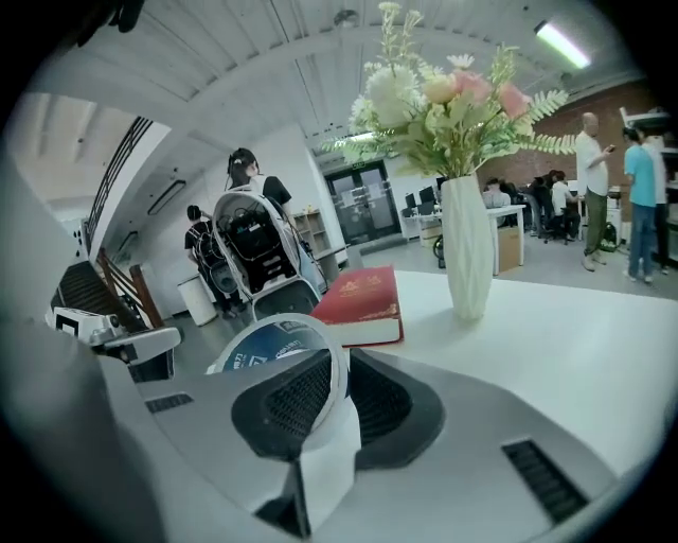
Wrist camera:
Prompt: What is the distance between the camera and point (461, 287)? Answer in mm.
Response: About 204 mm from the camera.

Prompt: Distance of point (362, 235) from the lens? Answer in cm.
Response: About 479.9 cm.

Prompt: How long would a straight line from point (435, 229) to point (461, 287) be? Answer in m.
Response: It's about 3.820 m.

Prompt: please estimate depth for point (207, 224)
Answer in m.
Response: I'd say 1.731 m.

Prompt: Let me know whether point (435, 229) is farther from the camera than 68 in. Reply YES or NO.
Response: YES

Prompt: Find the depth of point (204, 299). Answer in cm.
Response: Somewhere near 211.4 cm.

